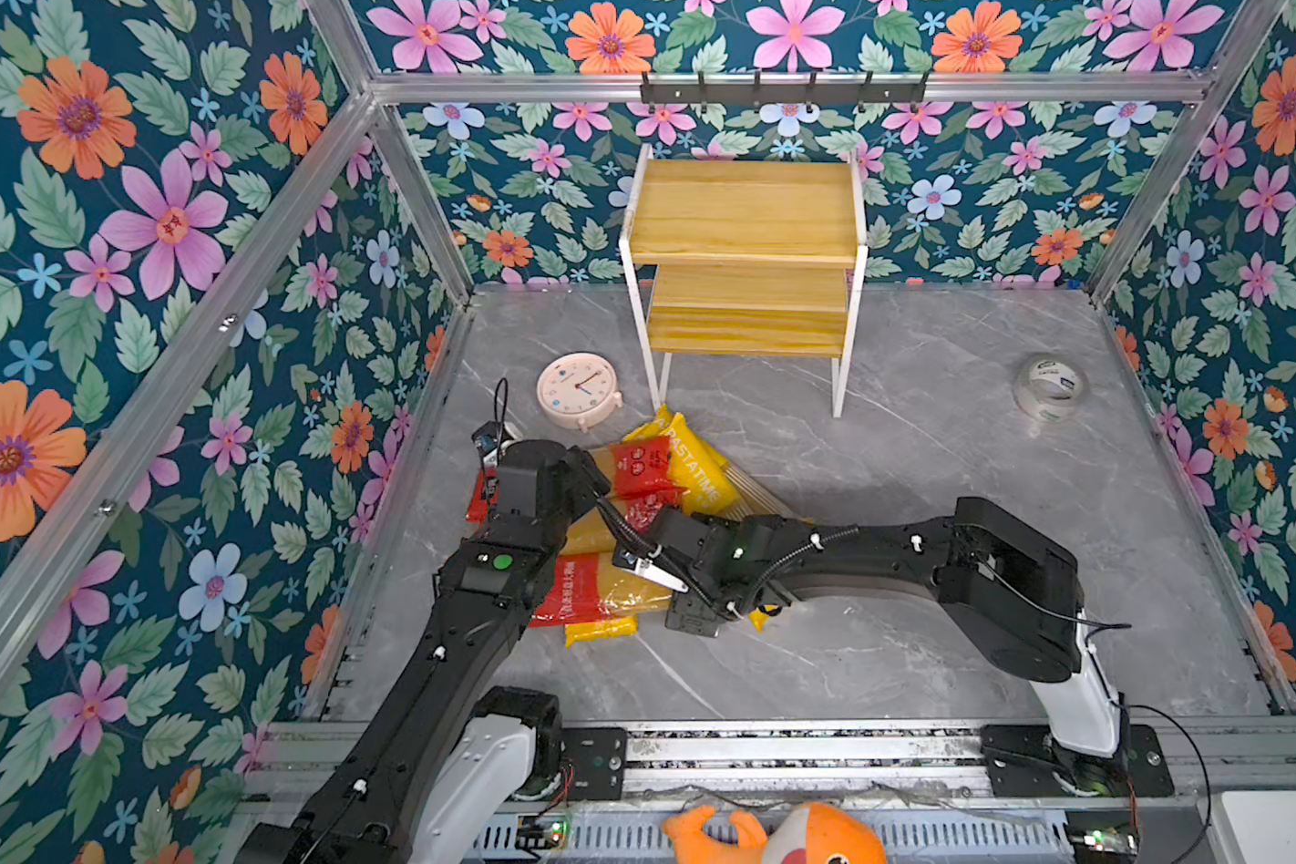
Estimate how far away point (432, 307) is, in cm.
119.9
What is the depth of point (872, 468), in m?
1.001
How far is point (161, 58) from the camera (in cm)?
64.9
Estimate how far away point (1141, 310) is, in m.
1.149
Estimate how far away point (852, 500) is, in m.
0.947
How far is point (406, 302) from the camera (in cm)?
110.3
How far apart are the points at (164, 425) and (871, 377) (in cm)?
88.6
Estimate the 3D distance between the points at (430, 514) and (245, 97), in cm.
57.3
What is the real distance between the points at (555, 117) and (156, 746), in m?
0.863
